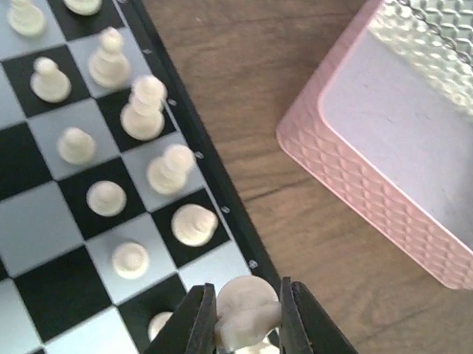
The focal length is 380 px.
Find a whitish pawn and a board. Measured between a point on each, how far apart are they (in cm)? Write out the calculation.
Whitish pawn: pixel (75, 143), depth: about 16.3 cm
Board: pixel (38, 318), depth: about 15.8 cm
Gap in the image plane: about 7.6 cm
Depth gap = 16.3 - 15.8 = 0.5 cm
Distance = sqrt(gap in the image plane^2 + depth gap^2) = sqrt(7.6^2 + 0.5^2) = 7.6 cm
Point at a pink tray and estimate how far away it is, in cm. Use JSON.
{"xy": [419, 118], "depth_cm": 27.9}
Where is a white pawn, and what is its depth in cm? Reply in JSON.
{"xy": [26, 17], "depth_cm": 17.6}
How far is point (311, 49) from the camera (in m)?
0.261
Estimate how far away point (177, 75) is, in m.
0.206
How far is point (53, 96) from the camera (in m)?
0.176
